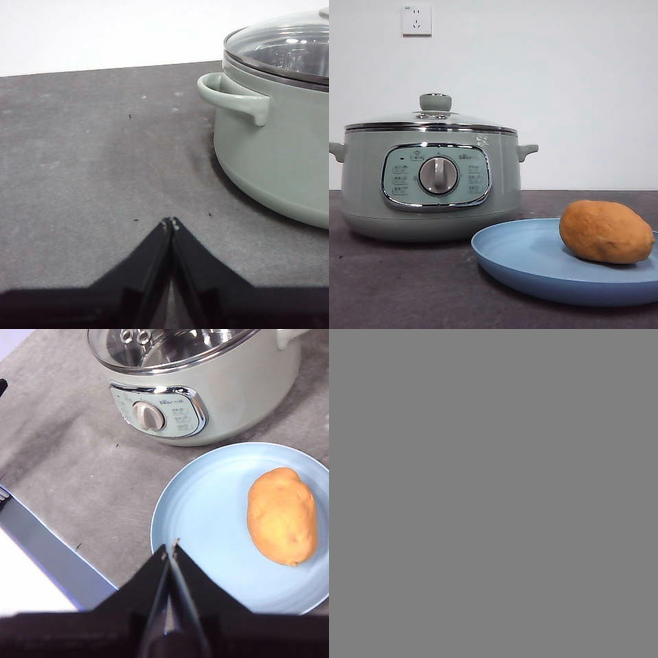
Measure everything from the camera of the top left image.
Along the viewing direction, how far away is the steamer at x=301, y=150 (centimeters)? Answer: 23.1 centimeters
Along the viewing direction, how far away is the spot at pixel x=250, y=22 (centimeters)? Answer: 74.1 centimeters
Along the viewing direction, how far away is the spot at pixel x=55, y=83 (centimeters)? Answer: 67.0 centimeters
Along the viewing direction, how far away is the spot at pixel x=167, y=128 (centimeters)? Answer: 46.5 centimeters
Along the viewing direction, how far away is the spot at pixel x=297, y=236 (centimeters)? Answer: 27.4 centimeters
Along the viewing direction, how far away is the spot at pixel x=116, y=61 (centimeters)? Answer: 74.9 centimeters
